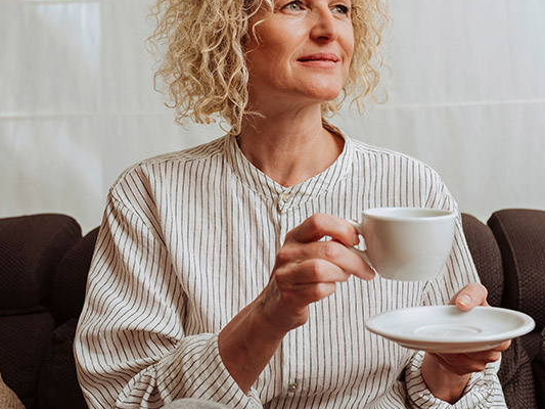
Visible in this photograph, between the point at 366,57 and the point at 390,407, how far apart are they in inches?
28.3

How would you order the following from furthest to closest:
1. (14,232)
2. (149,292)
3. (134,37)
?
(134,37) > (14,232) > (149,292)

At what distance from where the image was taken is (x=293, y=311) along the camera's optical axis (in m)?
1.05

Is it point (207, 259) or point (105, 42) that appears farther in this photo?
point (105, 42)

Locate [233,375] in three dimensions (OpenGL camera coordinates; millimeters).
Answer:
(-56, -246, -1172)

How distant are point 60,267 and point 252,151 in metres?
0.60

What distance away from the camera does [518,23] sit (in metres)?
2.16

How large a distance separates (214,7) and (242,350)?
0.62 metres

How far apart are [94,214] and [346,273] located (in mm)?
1399

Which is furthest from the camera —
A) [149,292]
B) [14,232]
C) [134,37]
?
[134,37]

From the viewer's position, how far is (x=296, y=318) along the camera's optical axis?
3.50 ft

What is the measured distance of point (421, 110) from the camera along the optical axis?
219cm

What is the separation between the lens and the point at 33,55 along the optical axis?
2.23 meters

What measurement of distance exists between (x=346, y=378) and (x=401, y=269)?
1.51 ft

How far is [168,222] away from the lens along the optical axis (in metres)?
1.41

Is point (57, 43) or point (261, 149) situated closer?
point (261, 149)

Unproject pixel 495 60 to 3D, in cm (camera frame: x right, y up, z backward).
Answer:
(60, 39, -217)

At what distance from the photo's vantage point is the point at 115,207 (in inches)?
57.1

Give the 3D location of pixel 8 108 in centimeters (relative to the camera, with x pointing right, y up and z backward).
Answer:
(-73, 26, -224)

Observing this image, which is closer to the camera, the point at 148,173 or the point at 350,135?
the point at 148,173

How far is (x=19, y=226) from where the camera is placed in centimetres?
187

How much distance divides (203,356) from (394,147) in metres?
1.18

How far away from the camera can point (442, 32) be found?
2.17 metres
